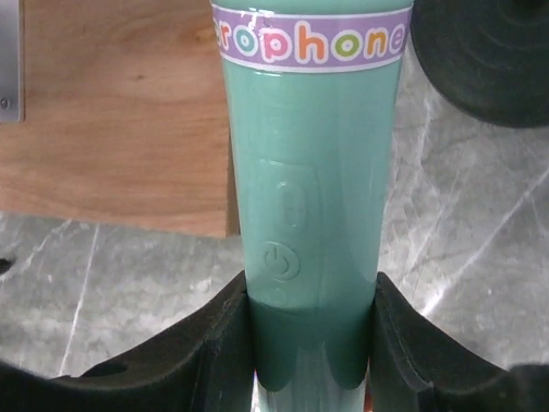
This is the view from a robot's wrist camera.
Where should a text box go to avoid covering the mic stand at (544, 38), right or left? left
Taking min over x of the image's centre point and the mic stand at (544, 38), which would be picked, the centre or the object? the centre
